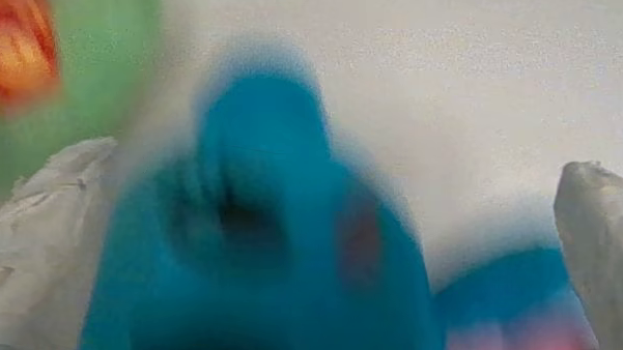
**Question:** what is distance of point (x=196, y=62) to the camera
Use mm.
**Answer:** about 324 millimeters

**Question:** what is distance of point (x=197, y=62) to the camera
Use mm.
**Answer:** about 325 millimeters

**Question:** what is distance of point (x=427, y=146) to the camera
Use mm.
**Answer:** about 323 millimeters

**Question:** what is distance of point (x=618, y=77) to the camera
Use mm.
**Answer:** about 363 millimeters

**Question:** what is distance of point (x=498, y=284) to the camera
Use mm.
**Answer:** about 226 millimeters

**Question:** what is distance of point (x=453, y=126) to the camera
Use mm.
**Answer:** about 331 millimeters

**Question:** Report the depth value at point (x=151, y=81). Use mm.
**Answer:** about 315 millimeters

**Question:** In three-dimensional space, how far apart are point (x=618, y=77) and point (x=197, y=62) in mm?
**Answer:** about 215 millimeters

